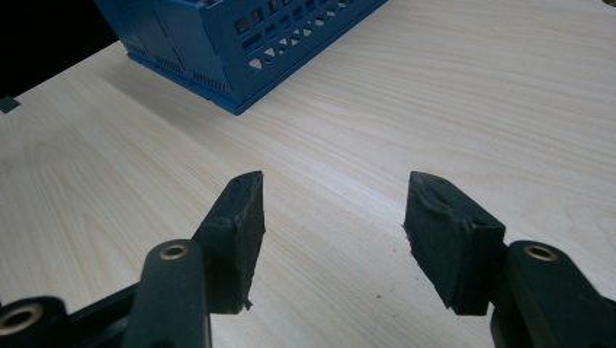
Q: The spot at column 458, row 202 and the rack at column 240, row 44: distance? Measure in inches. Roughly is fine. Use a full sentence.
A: The distance of the spot at column 458, row 202 from the rack at column 240, row 44 is about 9 in.
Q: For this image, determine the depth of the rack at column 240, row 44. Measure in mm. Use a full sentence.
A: The distance between the lens and the rack at column 240, row 44 is 261 mm.
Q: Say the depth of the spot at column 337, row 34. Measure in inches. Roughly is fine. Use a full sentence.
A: Looking through the camera, the spot at column 337, row 34 is about 13 in away.
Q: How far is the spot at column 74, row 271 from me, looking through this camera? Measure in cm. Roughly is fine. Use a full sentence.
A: The z-distance from the camera to the spot at column 74, row 271 is 21 cm.
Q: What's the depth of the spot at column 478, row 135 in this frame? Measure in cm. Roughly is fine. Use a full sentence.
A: The spot at column 478, row 135 is at a depth of 22 cm.
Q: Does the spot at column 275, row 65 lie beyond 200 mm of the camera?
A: Yes
